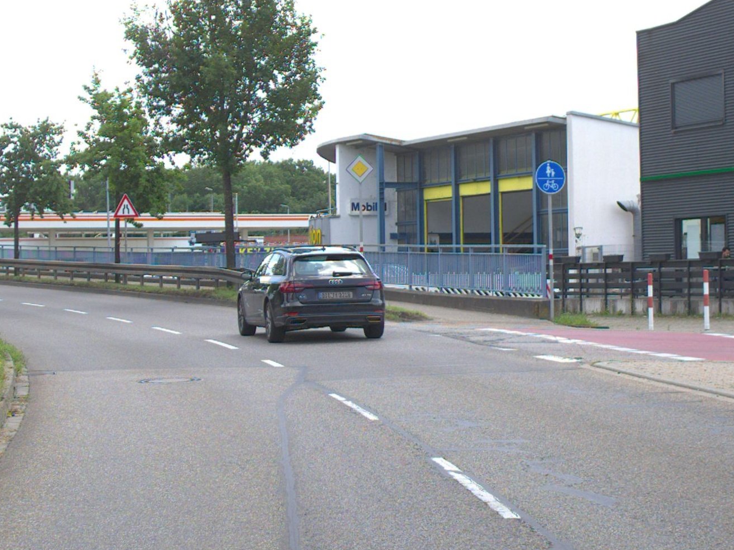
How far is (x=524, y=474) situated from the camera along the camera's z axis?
13.0 metres

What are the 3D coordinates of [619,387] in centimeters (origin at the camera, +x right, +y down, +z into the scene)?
(264, 117, 2021)

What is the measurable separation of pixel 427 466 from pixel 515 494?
1.71m

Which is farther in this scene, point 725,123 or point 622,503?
point 725,123

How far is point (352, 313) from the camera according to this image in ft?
91.9

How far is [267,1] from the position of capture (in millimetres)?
48546

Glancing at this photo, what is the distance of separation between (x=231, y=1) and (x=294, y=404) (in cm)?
3047

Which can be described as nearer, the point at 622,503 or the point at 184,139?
the point at 622,503

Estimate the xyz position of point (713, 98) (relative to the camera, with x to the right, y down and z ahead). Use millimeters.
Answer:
(8709, -4412, 48564)

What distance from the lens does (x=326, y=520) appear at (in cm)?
1104

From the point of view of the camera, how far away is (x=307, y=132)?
160ft

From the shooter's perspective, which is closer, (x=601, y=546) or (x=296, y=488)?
(x=601, y=546)

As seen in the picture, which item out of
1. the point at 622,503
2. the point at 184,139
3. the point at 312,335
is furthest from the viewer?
the point at 184,139

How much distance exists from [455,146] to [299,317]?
1720 inches

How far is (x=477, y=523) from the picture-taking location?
10688 millimetres

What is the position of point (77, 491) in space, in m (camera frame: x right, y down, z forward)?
(-1.89, 1.41, 12.53)

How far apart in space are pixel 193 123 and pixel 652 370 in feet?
93.4

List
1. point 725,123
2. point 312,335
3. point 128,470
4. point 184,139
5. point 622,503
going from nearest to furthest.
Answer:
point 622,503 < point 128,470 < point 312,335 < point 725,123 < point 184,139

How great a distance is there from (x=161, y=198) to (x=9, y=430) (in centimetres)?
4644

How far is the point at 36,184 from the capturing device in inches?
2849

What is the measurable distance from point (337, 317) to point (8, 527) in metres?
17.1

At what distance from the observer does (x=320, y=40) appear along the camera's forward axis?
49.1 m

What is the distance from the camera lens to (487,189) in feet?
231
